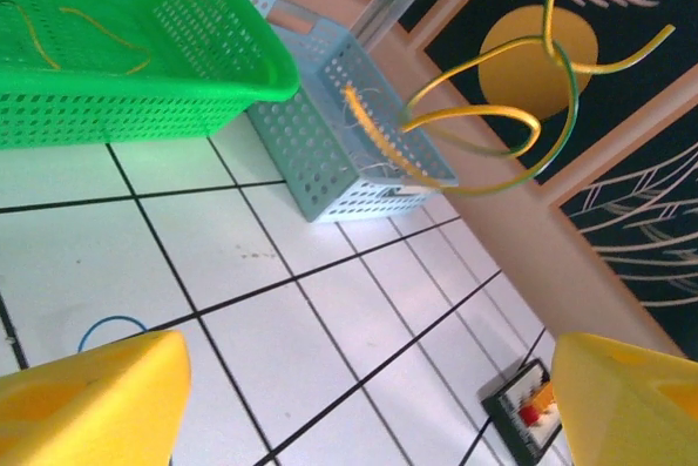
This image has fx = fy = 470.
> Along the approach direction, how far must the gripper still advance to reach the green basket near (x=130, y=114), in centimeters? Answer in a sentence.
The green basket near (x=130, y=114) lies ahead of the gripper tips, along the gripper axis, by 23.6cm.
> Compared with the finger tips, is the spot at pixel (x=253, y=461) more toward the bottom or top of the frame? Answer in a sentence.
The spot at pixel (x=253, y=461) is nearer the bottom of the frame than the finger tips.
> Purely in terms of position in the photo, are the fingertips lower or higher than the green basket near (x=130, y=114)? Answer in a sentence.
The fingertips are lower in the photo.
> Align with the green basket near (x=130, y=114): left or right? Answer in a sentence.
Relative to my fingers, the green basket near (x=130, y=114) is on my left.
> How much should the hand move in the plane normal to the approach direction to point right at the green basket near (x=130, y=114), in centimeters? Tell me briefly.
The gripper should go 16.2cm left and 2.4cm down.
